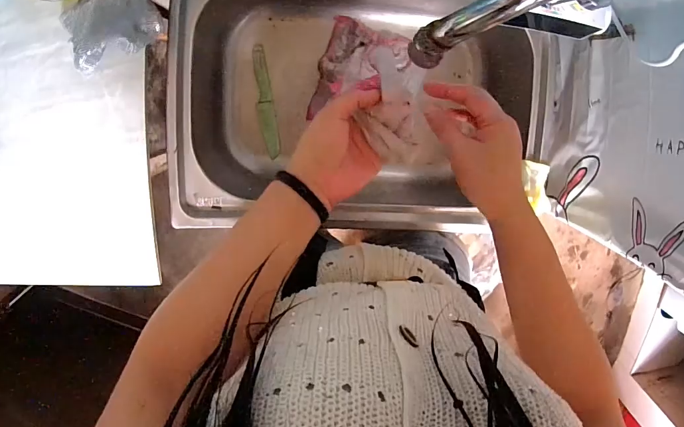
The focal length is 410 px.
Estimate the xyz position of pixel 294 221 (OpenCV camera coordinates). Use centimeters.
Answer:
(-3.7, 0.6, 31.7)

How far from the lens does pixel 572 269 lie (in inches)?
57.45

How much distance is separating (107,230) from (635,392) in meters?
2.125

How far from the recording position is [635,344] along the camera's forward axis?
5.003 ft

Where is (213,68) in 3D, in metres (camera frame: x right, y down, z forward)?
(-0.209, -0.246, 0.623)

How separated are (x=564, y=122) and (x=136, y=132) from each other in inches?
24.13

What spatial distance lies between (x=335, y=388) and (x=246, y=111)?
0.533m

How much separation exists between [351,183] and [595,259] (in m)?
1.609

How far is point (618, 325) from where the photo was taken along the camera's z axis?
5.199ft

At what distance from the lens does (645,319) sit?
1.465 m

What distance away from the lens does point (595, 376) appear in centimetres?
27.5

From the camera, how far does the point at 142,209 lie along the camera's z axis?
460 millimetres

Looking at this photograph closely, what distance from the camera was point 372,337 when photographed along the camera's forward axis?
9.34 inches

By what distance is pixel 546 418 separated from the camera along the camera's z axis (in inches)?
6.91

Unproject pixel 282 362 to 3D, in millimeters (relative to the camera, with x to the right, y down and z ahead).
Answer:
(-33, 80, 208)

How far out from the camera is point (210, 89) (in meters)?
0.623
